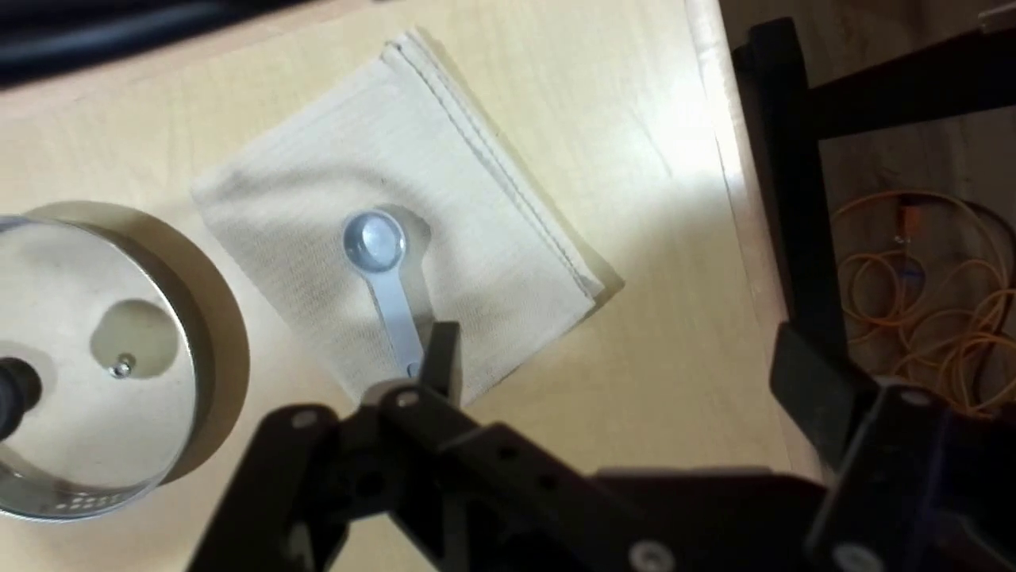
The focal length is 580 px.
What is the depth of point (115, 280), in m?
0.40
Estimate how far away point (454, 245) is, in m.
0.38
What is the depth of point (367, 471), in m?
0.11
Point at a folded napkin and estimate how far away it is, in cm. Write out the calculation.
Pixel: (492, 269)
Edges: (303, 111), (507, 374)
Size in the image = √((507 − 303)² + (374 − 111)²) = 333 px
True size ≈ 21.7 cm
Depth = focal length × true size / size in the image = 580 × 21.7 / 333 = 37.8 cm
